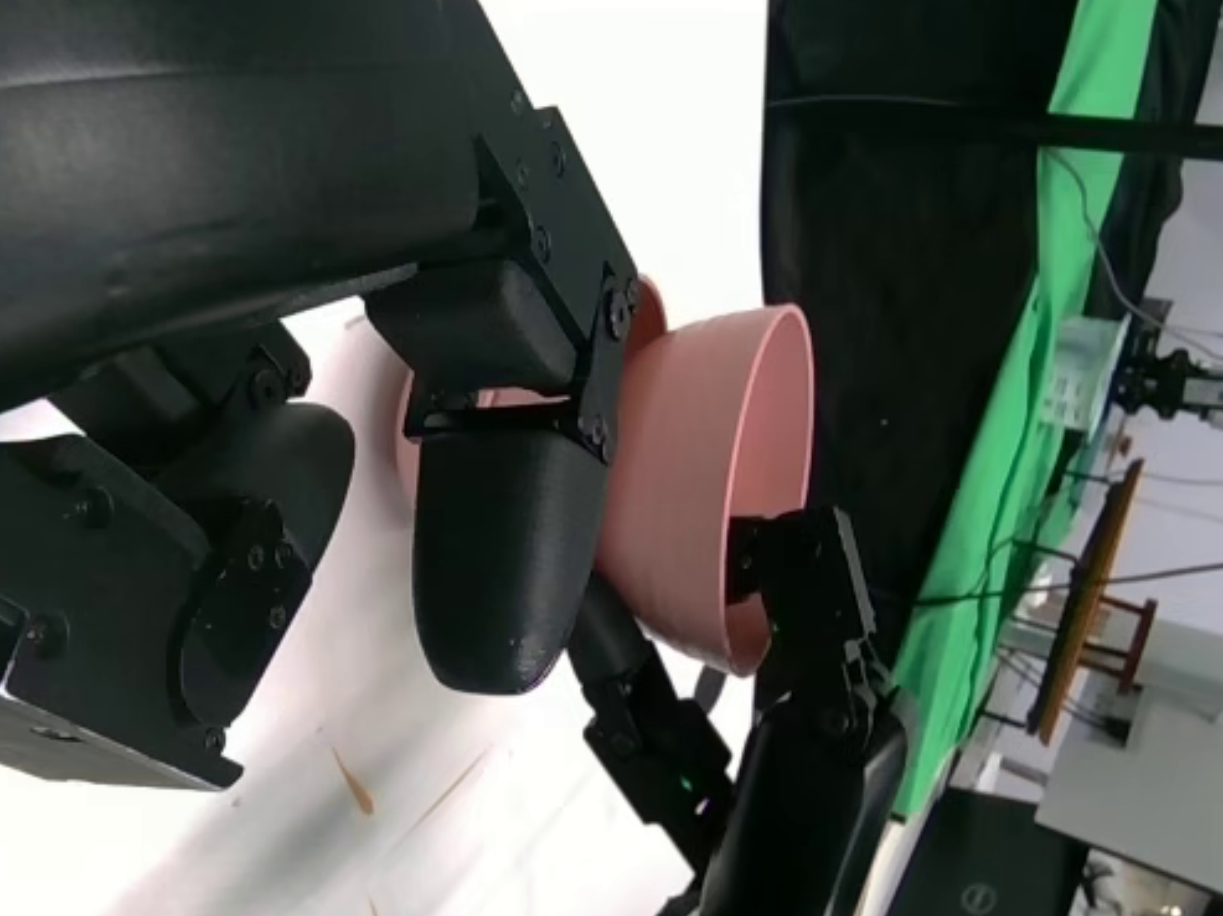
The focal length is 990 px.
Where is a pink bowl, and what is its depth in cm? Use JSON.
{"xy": [720, 477], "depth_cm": 26.6}
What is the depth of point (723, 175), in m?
0.53
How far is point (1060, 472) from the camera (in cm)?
126.2
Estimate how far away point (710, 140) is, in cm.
50.3
